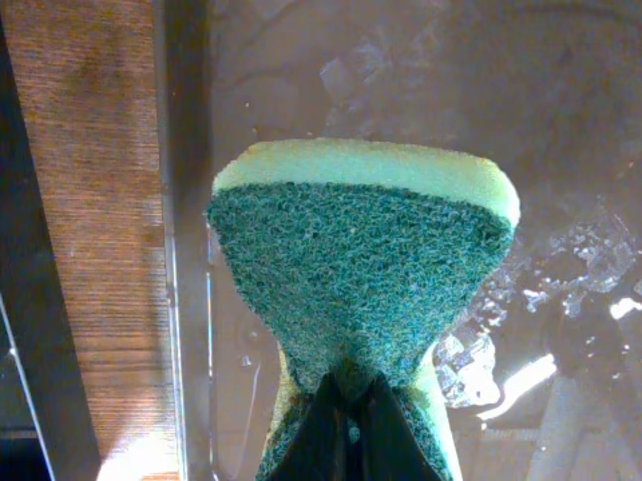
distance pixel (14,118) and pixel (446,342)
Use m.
0.203 m or so.
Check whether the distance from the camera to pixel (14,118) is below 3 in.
No.
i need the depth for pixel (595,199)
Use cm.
About 18.2 cm from the camera.
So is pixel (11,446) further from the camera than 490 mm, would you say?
No.
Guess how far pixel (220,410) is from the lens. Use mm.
Around 223 mm.
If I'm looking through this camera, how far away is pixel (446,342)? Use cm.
Roughly 20.8 cm from the viewpoint.
